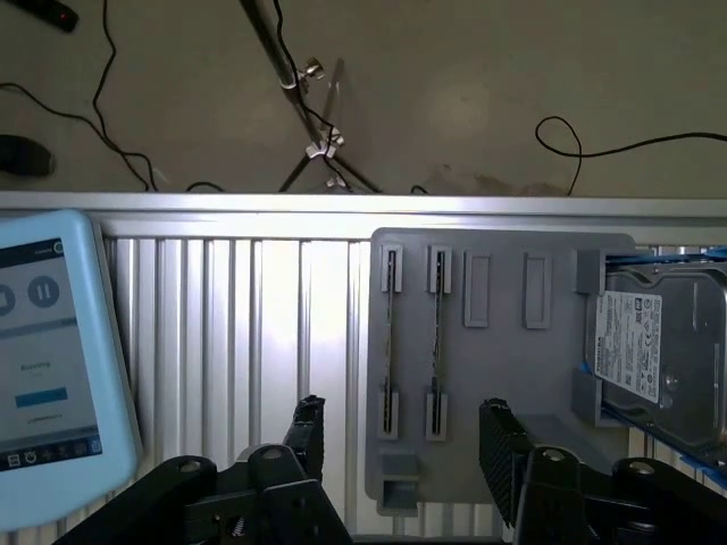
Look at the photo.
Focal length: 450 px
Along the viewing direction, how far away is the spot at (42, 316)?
32.8 cm

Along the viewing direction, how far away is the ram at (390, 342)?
34.1 cm

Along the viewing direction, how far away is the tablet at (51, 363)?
32.9 cm

